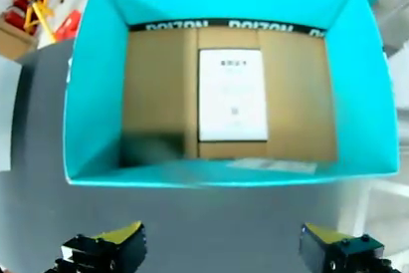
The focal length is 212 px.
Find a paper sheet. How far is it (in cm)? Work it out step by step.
Pixel: (233, 96)
Edge pixels: (198, 95), (265, 95)
Size in pixels = 265 - 198 = 67 px
Physical size ≈ 11.3 cm
Distance = focal length * physical size / size in pixels = 212 * 11.3 / 67 = 35.8 cm
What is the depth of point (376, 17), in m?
0.34
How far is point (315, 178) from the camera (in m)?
0.20
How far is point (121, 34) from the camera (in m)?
0.31
